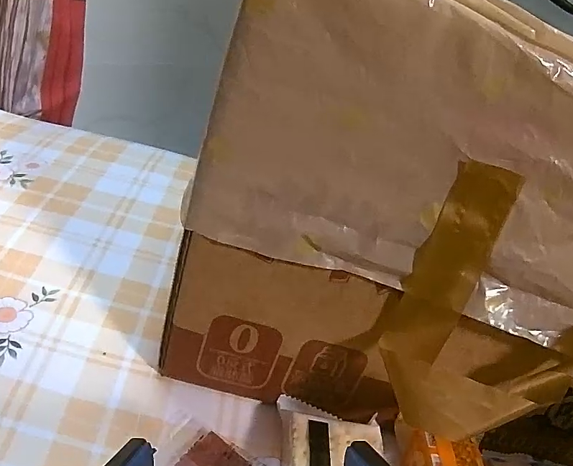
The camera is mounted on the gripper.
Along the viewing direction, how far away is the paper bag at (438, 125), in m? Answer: 0.193 meters
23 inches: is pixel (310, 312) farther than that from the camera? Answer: no
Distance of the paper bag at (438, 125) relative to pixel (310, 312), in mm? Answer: 102 millimeters
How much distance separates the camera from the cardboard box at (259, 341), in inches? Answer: 9.9 inches
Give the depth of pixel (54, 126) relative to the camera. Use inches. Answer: 19.7 inches
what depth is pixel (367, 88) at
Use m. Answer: 0.188 meters
